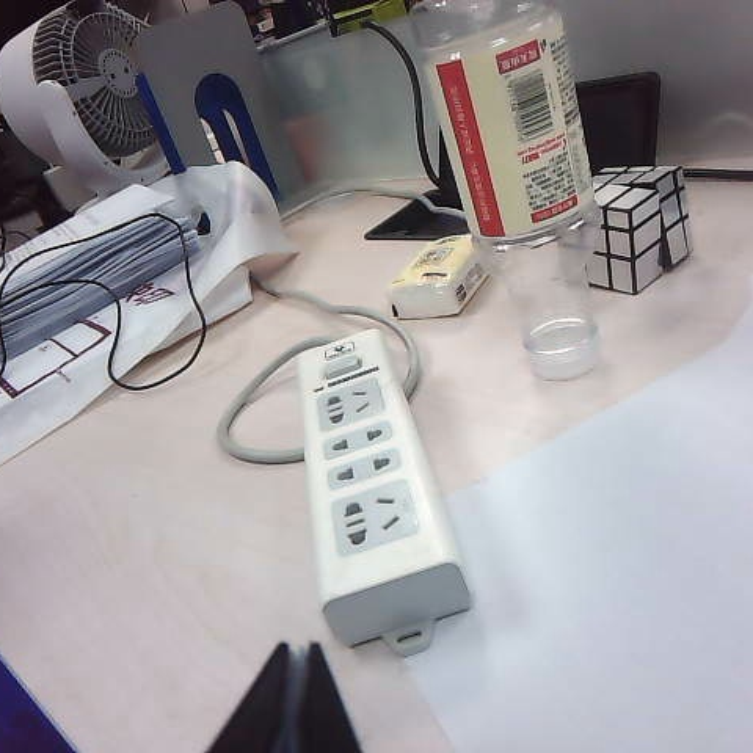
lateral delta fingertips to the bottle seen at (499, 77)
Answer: Right by 6.1 cm
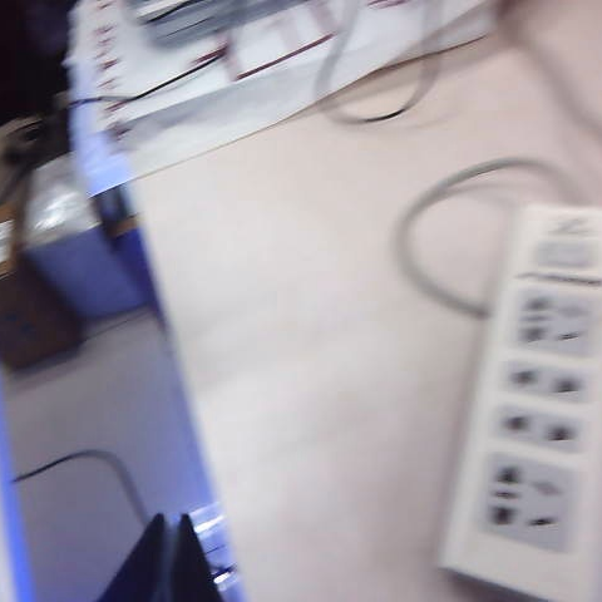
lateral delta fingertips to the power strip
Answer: Right by 13.2 cm
